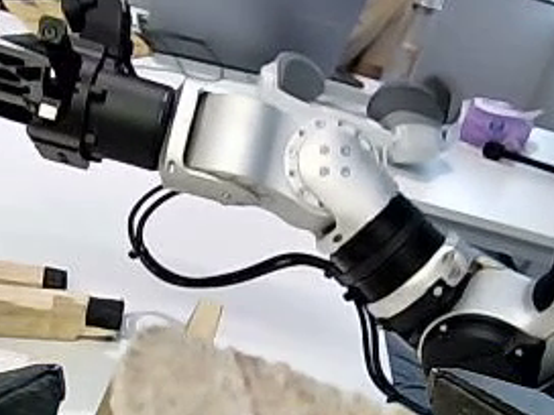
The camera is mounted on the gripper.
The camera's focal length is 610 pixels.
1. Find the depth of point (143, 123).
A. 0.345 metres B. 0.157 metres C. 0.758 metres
A
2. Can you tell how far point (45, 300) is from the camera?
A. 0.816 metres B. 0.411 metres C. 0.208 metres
B
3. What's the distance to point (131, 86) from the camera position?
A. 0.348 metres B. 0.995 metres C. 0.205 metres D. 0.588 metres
A
